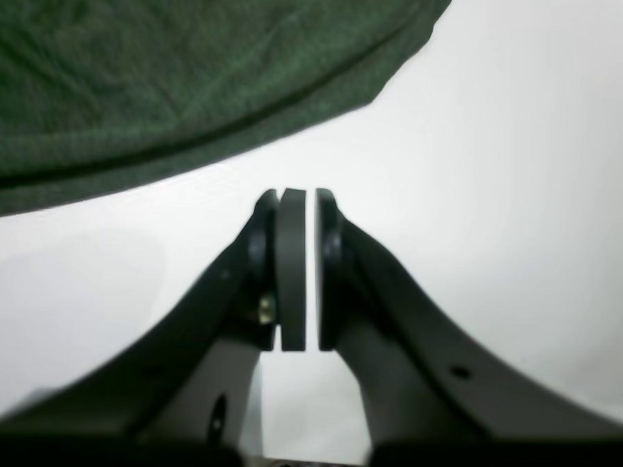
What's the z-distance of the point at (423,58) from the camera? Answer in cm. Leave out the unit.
25.3
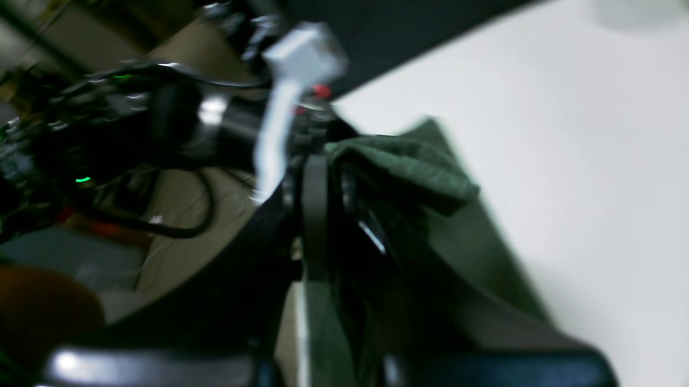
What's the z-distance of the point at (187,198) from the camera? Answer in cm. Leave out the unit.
181.4
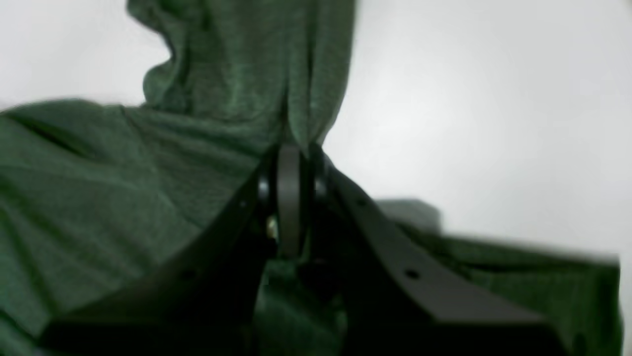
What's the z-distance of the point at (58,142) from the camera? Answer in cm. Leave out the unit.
16.5
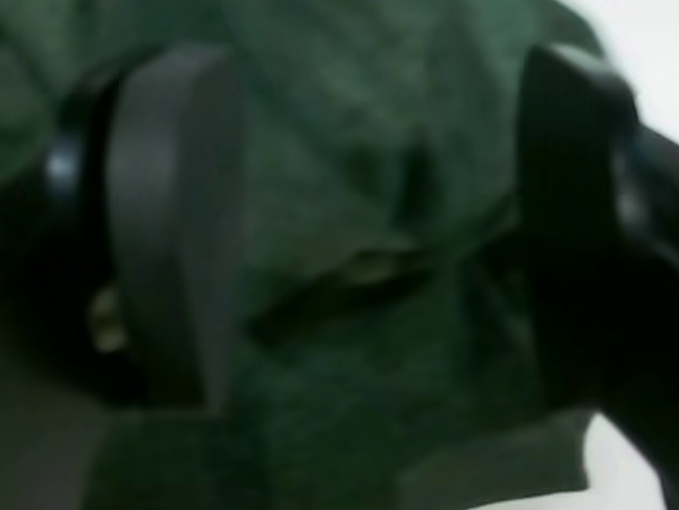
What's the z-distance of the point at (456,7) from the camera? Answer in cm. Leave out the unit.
19.0
